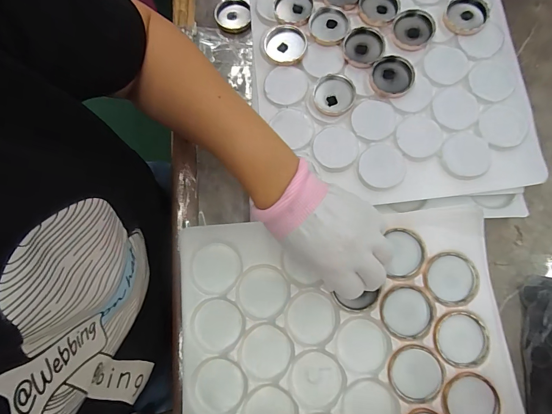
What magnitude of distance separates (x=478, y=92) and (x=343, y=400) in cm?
36.1

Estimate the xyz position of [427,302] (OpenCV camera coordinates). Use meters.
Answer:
(0.149, 0.093, 0.317)

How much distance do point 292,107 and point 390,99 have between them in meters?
0.113

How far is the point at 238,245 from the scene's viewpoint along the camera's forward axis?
0.344 metres

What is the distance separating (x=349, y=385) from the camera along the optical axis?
0.312 metres

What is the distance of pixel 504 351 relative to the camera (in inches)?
11.99

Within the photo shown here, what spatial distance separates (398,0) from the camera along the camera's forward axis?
395mm

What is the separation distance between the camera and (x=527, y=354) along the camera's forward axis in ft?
1.032

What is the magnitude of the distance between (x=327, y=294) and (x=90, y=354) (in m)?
0.205

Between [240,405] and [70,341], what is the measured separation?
0.166m

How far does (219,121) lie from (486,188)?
28.6cm

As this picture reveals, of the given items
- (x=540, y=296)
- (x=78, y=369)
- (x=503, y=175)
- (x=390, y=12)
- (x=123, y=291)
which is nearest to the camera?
(x=78, y=369)

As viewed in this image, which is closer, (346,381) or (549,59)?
(346,381)

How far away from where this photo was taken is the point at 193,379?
330mm

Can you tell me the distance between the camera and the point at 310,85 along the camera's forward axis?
0.392 meters

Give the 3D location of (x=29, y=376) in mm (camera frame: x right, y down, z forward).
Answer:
(-145, 100, 205)

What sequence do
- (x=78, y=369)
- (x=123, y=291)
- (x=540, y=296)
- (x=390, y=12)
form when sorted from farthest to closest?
(x=390, y=12) → (x=540, y=296) → (x=123, y=291) → (x=78, y=369)

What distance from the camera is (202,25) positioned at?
453mm

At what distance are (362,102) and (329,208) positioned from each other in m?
0.174

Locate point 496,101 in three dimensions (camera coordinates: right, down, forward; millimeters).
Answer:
(251, -119, 363)

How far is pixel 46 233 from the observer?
0.219 metres

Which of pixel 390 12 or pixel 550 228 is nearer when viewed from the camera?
pixel 550 228

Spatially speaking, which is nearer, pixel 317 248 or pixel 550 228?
pixel 317 248
